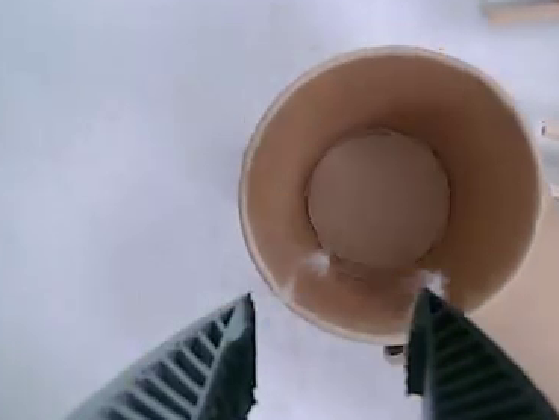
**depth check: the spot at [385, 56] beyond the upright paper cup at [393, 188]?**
No

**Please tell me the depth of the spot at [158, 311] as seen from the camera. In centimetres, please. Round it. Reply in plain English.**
From where the picture was taken, the spot at [158, 311] is about 25 centimetres away.

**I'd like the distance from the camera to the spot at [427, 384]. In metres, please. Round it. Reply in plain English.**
Along the camera's viewing axis, the spot at [427, 384] is 0.11 metres out.

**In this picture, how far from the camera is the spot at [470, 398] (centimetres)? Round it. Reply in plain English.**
Measured from the camera, the spot at [470, 398] is 11 centimetres away.

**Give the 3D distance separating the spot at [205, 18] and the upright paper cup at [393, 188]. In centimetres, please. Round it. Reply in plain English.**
Taking depth into account, the spot at [205, 18] and the upright paper cup at [393, 188] are 9 centimetres apart.

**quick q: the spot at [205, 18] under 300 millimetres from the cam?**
Yes

